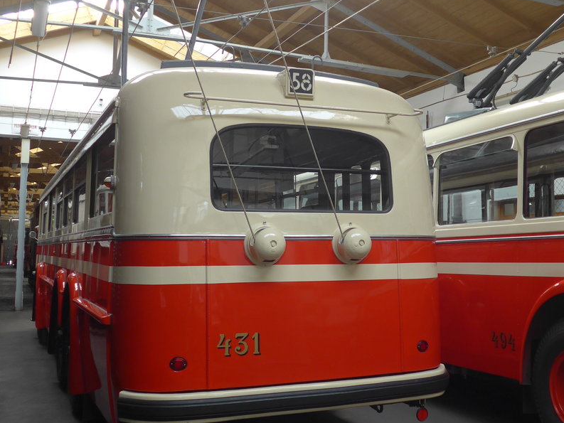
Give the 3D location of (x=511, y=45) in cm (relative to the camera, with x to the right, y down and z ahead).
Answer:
(487, -351, 1447)

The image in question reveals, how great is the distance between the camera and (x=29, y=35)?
23.0m

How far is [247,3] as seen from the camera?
17.2 m

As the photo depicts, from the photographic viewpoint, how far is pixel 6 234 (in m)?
49.0

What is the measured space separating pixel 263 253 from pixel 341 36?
13.6m

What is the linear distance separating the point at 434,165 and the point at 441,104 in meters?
11.2

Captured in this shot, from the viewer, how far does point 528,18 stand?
44.1 feet

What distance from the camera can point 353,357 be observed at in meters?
4.33

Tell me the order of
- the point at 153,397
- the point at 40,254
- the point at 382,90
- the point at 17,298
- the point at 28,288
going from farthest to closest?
the point at 28,288
the point at 17,298
the point at 40,254
the point at 382,90
the point at 153,397

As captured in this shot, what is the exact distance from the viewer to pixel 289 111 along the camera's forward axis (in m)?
4.44

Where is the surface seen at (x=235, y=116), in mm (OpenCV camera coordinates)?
(-279, -577, 4287)

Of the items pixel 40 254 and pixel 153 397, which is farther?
pixel 40 254

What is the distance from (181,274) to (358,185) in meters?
1.35

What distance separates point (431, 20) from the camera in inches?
572

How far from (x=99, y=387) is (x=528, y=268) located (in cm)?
319

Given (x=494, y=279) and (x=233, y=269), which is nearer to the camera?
(x=233, y=269)

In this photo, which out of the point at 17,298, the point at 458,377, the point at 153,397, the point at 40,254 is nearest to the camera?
the point at 153,397

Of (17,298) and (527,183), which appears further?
(17,298)

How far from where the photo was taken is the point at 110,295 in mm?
4250

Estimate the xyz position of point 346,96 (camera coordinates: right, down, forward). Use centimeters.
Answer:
(43, -77, 462)

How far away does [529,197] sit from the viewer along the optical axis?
529 cm

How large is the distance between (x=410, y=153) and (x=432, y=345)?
51.1 inches

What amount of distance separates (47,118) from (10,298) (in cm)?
568
